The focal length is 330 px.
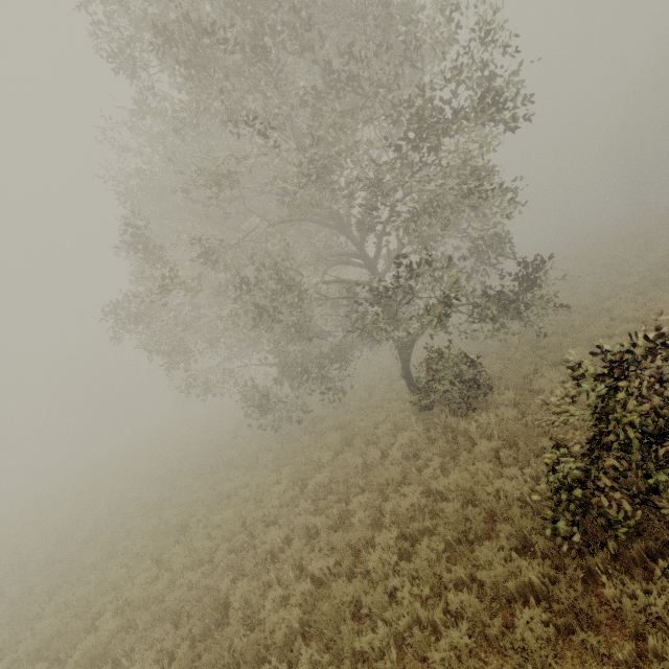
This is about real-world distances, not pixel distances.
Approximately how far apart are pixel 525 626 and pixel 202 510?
1124cm

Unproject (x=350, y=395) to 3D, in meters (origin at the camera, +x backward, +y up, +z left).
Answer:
(-18.12, -3.31, -0.88)

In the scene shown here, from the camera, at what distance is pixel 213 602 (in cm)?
721

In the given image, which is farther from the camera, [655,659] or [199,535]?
[199,535]

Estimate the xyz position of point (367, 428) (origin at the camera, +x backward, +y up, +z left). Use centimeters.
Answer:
(-1319, -369, -130)

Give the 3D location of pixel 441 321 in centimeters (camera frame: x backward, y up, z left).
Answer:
(-857, 33, -275)

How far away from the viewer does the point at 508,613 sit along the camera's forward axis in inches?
195

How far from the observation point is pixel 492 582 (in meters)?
5.10

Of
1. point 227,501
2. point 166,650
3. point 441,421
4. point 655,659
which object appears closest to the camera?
point 655,659

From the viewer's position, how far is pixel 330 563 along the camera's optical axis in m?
6.77

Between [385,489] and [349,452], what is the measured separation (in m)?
3.24

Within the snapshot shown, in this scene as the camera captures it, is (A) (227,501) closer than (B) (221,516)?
No

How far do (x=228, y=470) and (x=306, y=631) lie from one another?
31.9ft

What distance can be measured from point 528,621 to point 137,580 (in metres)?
10.4

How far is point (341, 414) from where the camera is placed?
1638 centimetres

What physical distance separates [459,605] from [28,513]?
106ft

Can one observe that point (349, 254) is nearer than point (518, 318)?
No

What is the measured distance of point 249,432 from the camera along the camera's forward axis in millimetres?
19859

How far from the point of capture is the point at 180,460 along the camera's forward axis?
2061cm

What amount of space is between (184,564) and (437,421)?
8.39 m

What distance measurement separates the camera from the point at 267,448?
16.1 metres

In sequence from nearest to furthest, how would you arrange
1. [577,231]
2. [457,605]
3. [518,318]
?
[457,605] < [518,318] < [577,231]
